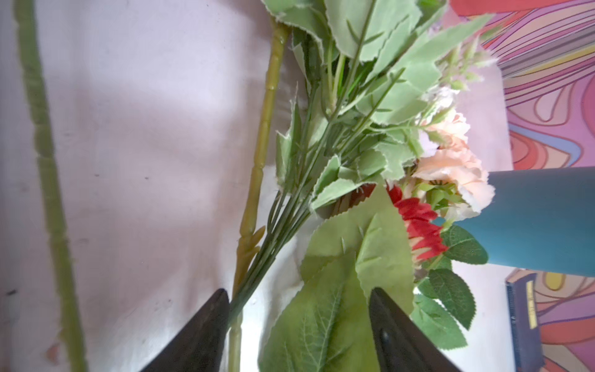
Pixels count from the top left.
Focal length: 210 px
If you push the green stem at 71,332 sideways from its left side, as seen from the camera, does it move away from the gripper or toward the gripper? Return JSON. -> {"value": "toward the gripper"}
To swap the places of the red daisy at 416,212 and the green stem at 71,332, which way in the image must the red daisy at 416,212 move, left or right? Return JSON. -> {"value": "left"}
